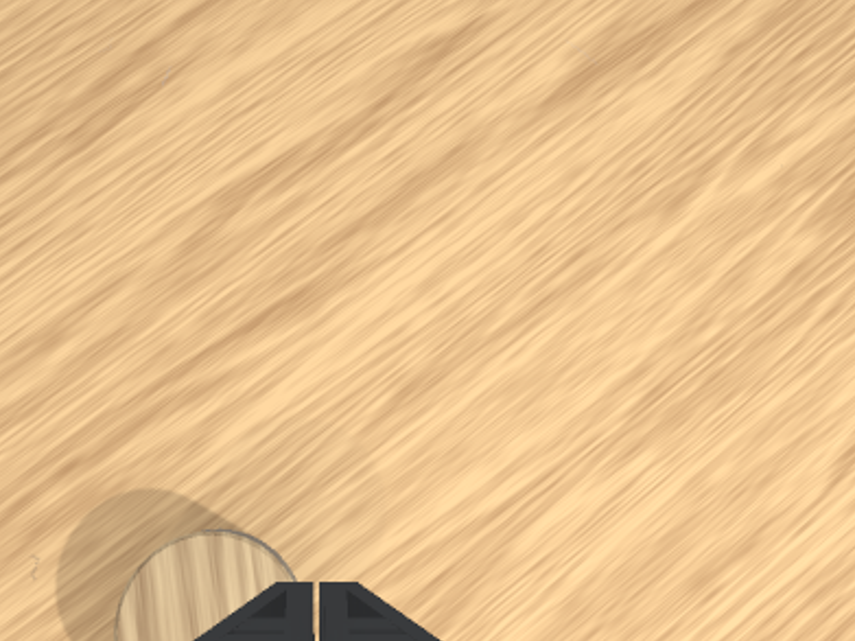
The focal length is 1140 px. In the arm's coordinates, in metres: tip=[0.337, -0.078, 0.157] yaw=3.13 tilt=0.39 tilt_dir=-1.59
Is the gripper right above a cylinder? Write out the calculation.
Cylinder: pixel (189, 593)
Spot straight below the gripper: (314, 570)
Offset right in the image ≈ -0.026 m
Offset up in the image ≈ -0.003 m
Image right, in the arm's axes = (cos(yaw), sin(yaw)) = (cos(3.13), sin(3.13)) = (-1.000, 0.012)
Image up, in the arm's axes = (-sin(yaw), cos(yaw)) = (-0.012, -1.000)
Move = offset right × image right + offset up × image up = -0.026 × (-1.000, 0.012) + (-0.003) × (-0.012, -1.000) = (0.026, 0.003) m
New position = tip + move = (0.337, -0.078) + (0.026, 0.003) = (0.363, -0.075) m
Distance to move = √(0.026² + 0.003²) = 0.026 m
Lined up (within 0.02 m)? 0.026 ≥ 0.02, so no
